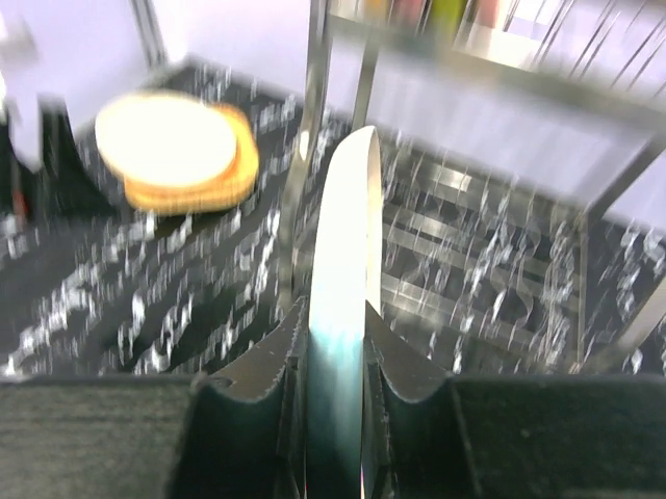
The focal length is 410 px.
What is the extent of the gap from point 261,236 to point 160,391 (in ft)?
1.955

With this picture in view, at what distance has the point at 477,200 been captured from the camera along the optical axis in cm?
71.6

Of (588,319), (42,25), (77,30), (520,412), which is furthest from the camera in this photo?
(77,30)

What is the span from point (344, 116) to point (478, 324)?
1.596 ft

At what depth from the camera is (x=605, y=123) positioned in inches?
10.86

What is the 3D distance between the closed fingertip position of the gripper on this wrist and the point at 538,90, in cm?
23.0

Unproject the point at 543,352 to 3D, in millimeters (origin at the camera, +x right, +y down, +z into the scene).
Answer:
(283, 135, 553)

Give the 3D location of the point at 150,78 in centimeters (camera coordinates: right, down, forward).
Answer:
(-39.7, -37.4, 85.9)

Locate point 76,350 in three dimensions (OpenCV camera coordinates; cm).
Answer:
(-31.6, 11.7, 48.8)

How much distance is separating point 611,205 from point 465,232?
261 millimetres

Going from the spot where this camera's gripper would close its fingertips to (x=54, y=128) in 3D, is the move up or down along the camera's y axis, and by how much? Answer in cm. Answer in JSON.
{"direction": "up", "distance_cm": 11.9}

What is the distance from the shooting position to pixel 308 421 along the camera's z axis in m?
0.101

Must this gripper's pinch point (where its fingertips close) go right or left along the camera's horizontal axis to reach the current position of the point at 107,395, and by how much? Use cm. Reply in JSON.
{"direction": "left", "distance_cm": 1.7}

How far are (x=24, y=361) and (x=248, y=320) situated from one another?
26.2 cm

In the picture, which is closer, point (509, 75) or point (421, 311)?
point (509, 75)

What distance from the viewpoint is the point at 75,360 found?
1.580ft

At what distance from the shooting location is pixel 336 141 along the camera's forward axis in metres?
0.774

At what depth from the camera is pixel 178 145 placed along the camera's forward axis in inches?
24.06

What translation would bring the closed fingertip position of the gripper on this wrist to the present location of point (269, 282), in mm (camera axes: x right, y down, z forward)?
(-94, 20, 425)

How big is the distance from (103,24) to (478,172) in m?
0.756

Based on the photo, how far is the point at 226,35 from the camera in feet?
2.615

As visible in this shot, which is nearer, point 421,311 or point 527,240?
point 421,311

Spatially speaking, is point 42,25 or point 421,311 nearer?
point 421,311

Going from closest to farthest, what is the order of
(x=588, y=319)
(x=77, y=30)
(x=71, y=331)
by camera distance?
(x=71, y=331)
(x=588, y=319)
(x=77, y=30)

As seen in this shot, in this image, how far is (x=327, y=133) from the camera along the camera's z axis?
30.92 inches

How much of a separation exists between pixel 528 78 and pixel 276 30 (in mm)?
601

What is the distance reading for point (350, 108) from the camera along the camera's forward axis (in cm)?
80.1
